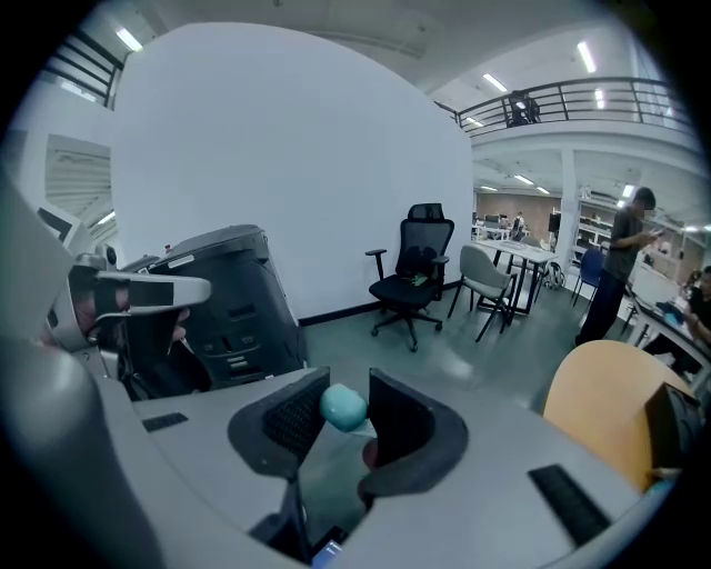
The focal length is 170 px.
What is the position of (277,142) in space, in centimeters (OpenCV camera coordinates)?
(-59.6, -107.4, 98.2)

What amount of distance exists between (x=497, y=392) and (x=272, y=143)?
2377 millimetres

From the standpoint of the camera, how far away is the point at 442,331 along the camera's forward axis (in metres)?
1.420

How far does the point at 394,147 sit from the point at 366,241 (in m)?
0.921

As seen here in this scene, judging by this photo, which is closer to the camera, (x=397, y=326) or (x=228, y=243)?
(x=228, y=243)

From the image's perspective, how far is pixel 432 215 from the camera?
1355mm

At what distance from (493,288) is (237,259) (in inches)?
67.01

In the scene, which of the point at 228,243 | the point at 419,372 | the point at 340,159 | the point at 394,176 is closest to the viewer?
the point at 228,243

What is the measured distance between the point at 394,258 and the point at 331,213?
0.767 meters

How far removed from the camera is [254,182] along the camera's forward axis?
105.1 centimetres

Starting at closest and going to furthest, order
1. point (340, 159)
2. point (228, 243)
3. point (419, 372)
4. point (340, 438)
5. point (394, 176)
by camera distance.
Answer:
1. point (228, 243)
2. point (340, 438)
3. point (419, 372)
4. point (340, 159)
5. point (394, 176)

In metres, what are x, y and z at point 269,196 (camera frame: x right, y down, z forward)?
(-0.666, -0.680, 1.128)

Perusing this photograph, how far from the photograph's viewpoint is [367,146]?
46.65 inches

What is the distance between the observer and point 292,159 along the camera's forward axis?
1072mm

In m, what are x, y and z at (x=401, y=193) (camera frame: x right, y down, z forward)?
(0.430, -0.848, 1.438)

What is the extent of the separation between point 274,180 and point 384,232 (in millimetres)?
1045

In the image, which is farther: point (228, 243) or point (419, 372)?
point (419, 372)

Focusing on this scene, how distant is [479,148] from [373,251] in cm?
369.9

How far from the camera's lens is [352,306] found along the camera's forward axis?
1.745 meters

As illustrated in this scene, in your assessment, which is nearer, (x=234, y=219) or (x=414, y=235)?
(x=234, y=219)

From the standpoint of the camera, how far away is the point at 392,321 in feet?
4.849

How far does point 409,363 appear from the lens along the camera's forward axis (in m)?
1.150

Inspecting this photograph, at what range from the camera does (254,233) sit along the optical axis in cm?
72.2
